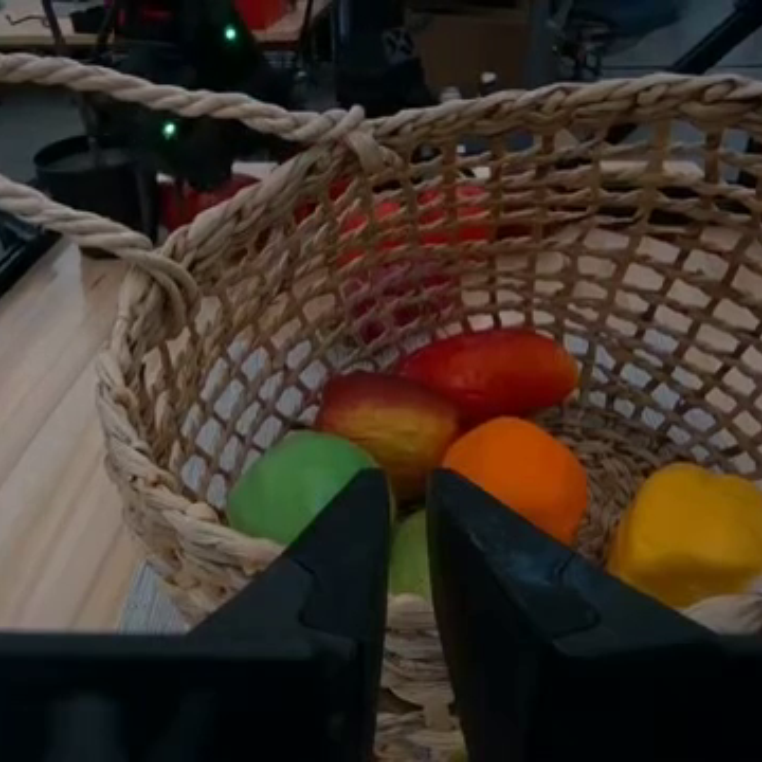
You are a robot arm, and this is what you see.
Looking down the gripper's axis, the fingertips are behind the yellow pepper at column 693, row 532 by 0.16 meters.
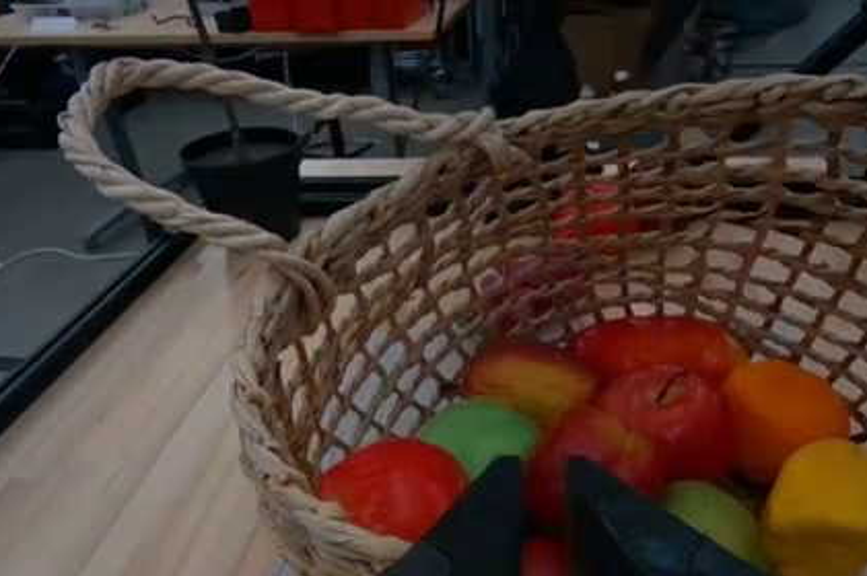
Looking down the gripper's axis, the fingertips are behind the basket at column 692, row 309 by 0.28 meters.
